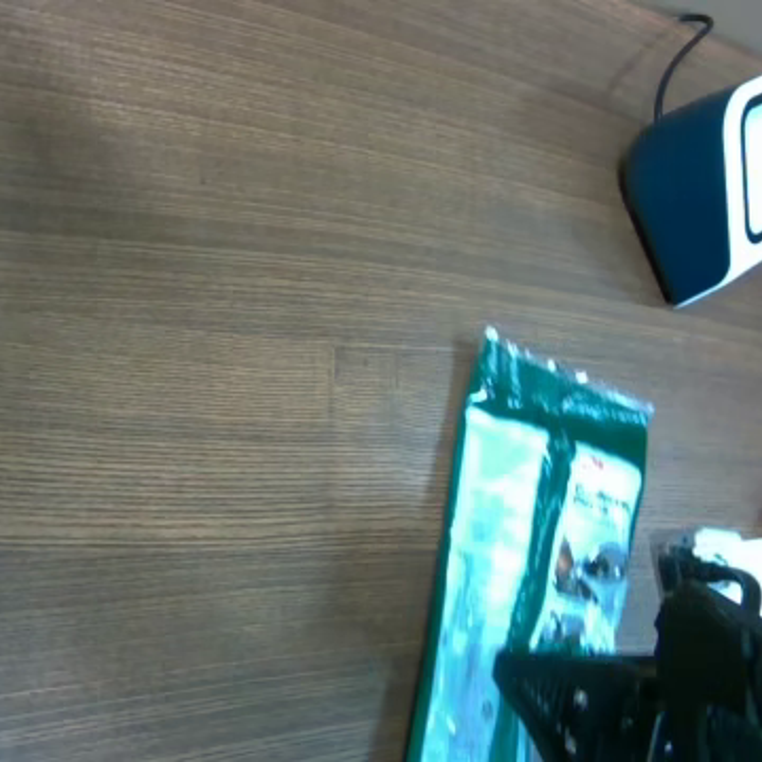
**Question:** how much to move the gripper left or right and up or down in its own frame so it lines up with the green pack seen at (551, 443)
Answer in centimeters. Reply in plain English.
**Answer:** Move 14 cm to the right and 13 cm down.

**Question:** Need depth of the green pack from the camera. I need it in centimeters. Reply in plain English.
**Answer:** Around 39 cm.

